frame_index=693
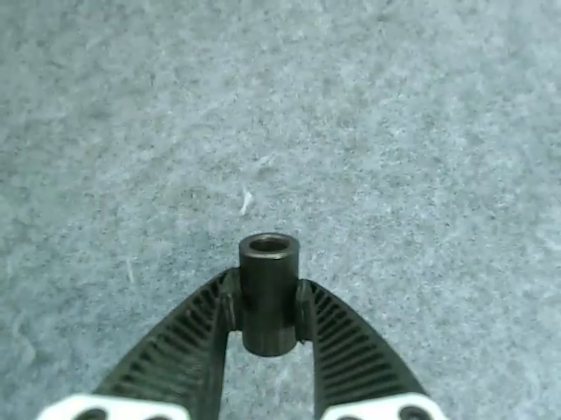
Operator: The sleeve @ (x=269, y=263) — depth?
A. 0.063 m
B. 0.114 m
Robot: B
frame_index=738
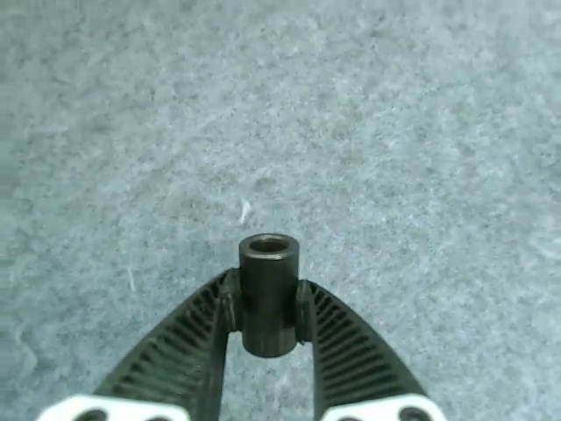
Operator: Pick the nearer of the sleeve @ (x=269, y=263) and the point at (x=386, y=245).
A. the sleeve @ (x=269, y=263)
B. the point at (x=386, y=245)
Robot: A
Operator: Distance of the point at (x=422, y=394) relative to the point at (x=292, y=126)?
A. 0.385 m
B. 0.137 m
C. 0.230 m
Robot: B
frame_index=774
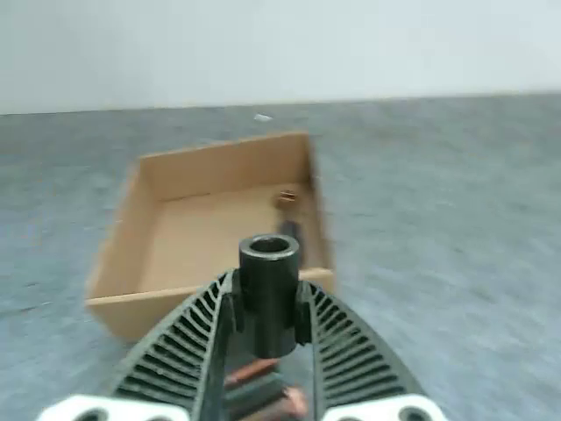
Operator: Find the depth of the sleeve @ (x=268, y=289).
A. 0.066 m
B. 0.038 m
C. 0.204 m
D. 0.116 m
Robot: D
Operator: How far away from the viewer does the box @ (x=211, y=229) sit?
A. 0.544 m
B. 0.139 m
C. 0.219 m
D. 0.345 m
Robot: D
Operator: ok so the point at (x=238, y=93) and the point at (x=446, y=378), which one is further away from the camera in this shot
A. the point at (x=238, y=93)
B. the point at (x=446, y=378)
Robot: A
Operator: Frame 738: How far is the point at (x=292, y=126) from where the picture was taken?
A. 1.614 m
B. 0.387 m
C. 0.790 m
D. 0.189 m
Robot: D
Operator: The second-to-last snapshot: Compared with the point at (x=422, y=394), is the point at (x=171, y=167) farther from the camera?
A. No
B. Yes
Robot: B
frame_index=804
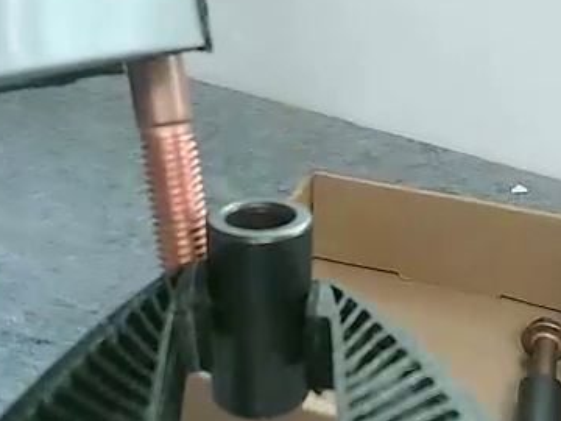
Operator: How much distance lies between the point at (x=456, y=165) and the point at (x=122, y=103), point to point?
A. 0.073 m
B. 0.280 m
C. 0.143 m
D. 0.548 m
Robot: B
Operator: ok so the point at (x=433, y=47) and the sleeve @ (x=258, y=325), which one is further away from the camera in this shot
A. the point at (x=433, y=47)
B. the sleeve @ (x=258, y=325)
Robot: A
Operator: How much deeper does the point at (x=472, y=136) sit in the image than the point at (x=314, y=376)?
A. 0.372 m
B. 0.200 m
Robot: A
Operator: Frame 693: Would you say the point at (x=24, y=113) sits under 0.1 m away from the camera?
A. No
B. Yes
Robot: A
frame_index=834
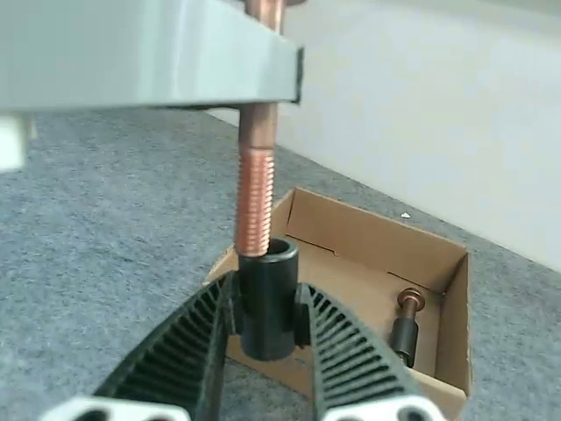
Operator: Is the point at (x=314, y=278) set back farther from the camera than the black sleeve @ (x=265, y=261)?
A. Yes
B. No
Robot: A
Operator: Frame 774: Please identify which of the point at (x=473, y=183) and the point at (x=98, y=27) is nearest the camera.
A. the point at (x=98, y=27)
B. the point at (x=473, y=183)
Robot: B
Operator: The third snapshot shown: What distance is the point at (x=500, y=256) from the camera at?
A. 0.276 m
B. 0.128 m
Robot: A
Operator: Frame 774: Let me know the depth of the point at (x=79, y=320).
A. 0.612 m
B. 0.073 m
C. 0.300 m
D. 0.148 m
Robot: C
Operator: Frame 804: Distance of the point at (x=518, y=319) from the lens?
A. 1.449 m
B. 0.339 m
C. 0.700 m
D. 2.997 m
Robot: B
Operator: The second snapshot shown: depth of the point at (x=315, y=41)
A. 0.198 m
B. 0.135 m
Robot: A
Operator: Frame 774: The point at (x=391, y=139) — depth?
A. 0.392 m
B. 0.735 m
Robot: A
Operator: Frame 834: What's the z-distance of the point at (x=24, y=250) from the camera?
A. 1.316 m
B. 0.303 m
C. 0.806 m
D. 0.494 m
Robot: B
